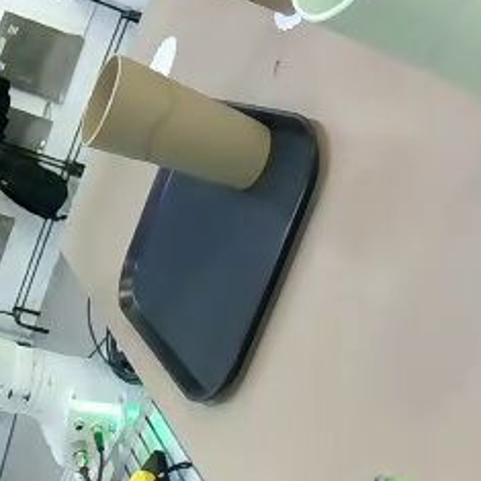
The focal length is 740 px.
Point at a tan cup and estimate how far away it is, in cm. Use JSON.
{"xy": [142, 115], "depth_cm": 60.3}
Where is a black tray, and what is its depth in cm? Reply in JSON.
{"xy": [211, 248], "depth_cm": 71.8}
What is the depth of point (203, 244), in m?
0.740
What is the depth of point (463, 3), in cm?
28.9
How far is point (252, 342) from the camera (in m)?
0.601
